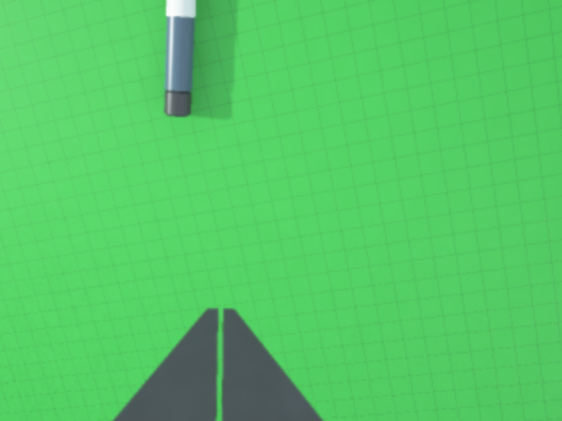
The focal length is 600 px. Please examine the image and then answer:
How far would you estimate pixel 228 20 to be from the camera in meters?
0.228

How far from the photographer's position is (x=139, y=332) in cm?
26.8

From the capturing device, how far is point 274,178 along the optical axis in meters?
0.242

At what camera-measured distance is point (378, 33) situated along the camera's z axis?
224 millimetres

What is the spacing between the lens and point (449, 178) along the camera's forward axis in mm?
234

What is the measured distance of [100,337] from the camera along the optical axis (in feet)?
0.889
